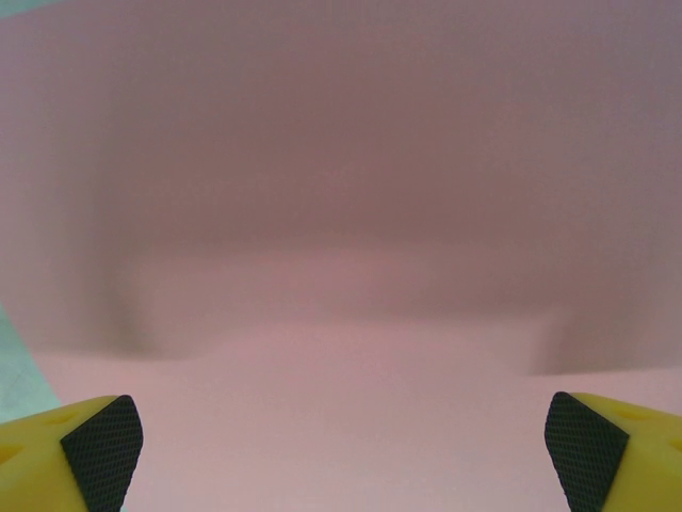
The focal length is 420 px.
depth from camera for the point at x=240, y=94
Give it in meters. Measured from the camera, the point at x=240, y=94 is 0.081 m away.
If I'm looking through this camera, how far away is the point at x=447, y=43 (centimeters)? The distance between the lens and the point at x=447, y=43 is 7.6 cm.
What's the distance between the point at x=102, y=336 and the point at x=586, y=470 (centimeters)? The segment joining the point at x=102, y=336 and the point at x=586, y=470 has a length of 11.1 cm.
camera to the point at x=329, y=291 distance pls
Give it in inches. Relative to the camera, the point at x=329, y=291 sits at a depth of 3.8 in.
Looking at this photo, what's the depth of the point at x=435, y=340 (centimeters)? The point at x=435, y=340 is at a depth of 10.1 cm.
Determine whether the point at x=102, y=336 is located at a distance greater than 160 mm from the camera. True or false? False.
